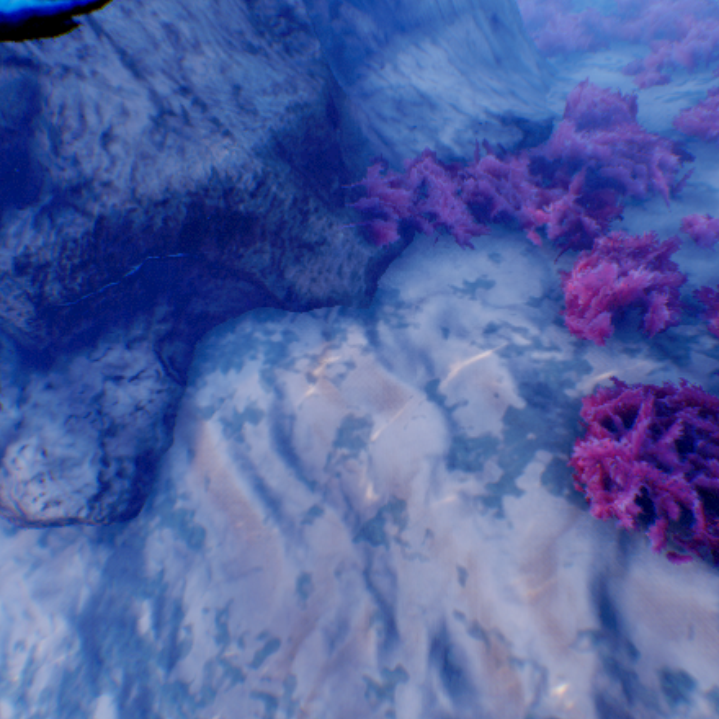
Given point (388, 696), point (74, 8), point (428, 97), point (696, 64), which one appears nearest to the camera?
point (74, 8)

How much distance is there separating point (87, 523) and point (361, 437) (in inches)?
112

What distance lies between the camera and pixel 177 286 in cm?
554

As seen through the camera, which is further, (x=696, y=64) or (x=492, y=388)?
(x=696, y=64)

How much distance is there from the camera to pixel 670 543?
3.08 m

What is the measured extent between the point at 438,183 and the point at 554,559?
3.85 m

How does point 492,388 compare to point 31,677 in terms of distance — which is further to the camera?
point 31,677

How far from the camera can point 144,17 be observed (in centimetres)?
416

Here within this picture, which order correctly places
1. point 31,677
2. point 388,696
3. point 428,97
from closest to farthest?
point 388,696
point 31,677
point 428,97

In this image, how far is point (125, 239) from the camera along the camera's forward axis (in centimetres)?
472

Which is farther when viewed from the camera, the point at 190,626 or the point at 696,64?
the point at 696,64

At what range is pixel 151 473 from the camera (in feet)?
17.4

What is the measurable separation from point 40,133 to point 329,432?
3379 millimetres

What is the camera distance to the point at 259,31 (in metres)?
4.69

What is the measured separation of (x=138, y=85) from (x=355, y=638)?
175 inches

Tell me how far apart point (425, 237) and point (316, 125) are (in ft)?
5.31

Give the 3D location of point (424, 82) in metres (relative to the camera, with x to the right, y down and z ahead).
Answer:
(0.90, -3.80, 6.89)

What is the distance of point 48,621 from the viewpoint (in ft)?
16.7

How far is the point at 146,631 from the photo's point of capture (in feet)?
15.1

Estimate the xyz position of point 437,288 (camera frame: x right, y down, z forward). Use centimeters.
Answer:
(80, -72, 516)

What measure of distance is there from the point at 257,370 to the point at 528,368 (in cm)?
262

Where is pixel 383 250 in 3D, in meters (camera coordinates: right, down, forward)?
(0.27, -1.13, 5.35)

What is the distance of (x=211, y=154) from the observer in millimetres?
4274
